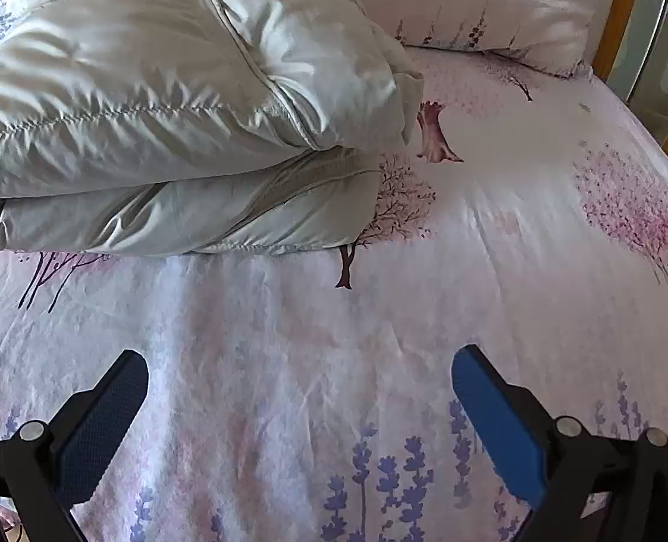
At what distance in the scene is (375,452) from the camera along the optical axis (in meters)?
0.143

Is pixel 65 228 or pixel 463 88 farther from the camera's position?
pixel 463 88

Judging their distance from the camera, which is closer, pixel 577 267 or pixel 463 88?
pixel 577 267

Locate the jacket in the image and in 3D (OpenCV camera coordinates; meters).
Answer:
(159, 98), at (-0.059, -0.059, 0.105)

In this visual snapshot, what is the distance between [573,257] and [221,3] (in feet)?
0.844

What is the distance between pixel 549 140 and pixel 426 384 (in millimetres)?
281

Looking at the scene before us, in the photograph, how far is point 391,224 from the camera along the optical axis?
0.711ft

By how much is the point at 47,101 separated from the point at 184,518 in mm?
171

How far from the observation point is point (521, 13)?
1.063ft

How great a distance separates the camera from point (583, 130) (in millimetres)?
326

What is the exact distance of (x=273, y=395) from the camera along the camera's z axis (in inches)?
6.03

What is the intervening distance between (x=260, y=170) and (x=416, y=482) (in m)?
0.151

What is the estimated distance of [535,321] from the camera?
7.33 inches

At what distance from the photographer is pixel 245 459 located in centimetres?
13.6

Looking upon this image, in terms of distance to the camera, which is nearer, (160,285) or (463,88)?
(160,285)

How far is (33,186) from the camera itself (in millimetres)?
106

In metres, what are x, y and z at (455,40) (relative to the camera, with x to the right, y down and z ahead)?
(0.159, -0.281, 0.373)

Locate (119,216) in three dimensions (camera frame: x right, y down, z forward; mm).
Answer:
(-98, -24, 146)
